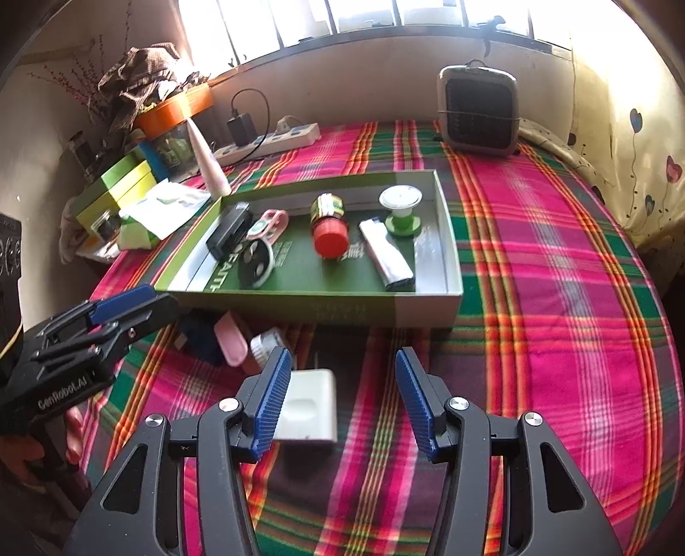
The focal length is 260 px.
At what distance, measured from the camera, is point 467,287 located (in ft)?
0.568

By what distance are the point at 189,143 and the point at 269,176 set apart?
1.330 feet

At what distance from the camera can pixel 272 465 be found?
0.401ft

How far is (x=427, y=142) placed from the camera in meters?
0.361

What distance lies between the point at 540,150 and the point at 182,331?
55.8 centimetres

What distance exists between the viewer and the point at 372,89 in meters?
0.446

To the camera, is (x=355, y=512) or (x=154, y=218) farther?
(x=154, y=218)

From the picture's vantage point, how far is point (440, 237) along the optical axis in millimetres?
205

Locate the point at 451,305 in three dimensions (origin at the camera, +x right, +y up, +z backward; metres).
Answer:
(0.062, -0.010, -0.138)

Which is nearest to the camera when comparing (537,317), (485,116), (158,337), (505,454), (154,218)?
(505,454)

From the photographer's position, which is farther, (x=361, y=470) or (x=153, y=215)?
(x=153, y=215)

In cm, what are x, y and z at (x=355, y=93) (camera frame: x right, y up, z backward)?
(3.3, 42.6, -46.3)

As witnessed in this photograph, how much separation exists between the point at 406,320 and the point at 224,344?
0.385 feet

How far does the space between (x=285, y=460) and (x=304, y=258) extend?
0.159 m

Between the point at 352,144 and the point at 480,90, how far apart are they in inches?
8.92

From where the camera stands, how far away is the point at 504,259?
18.2 cm

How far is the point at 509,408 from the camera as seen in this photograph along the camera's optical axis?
11.5 centimetres

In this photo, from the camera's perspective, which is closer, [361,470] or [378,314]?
[361,470]

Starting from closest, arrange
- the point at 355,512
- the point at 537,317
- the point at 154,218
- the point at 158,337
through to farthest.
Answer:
the point at 355,512
the point at 537,317
the point at 158,337
the point at 154,218

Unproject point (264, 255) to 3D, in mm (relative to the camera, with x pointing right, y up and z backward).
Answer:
(-60, 25, -202)

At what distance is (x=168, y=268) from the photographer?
208 mm

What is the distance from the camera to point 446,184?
0.265 metres
